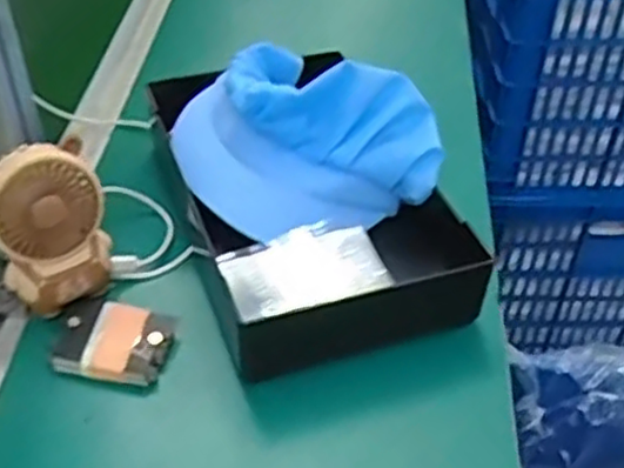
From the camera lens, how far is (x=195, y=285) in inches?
21.94

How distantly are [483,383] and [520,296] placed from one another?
90.4 centimetres

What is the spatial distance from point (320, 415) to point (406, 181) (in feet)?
0.555

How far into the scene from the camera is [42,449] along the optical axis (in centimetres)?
46.3

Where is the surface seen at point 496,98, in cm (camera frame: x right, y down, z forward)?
(25.5, -18.7, 112.7)

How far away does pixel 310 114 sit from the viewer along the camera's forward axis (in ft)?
1.851

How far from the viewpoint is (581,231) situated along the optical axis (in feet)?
4.264

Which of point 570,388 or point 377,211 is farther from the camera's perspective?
point 570,388

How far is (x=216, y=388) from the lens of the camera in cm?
50.2

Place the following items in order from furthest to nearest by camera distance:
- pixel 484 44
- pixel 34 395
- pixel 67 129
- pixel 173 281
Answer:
pixel 484 44 → pixel 67 129 → pixel 173 281 → pixel 34 395

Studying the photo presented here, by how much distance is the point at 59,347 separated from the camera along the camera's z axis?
1.651 feet

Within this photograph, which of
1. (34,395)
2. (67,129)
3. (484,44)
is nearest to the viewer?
(34,395)

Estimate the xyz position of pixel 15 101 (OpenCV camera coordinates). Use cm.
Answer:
(-18.1, -8.1, 49.6)

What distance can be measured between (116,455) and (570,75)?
32.83 inches

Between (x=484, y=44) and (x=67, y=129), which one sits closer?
(x=67, y=129)

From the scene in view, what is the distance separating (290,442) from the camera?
48.8 centimetres

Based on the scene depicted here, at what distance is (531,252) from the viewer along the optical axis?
1.327 m

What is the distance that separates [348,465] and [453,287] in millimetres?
130

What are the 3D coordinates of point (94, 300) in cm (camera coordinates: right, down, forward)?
(-14.1, 4.3, 52.9)

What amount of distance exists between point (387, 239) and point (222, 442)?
0.193 meters

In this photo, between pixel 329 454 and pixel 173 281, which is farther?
pixel 173 281

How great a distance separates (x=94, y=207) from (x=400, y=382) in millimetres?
224

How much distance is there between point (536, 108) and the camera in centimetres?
111.3
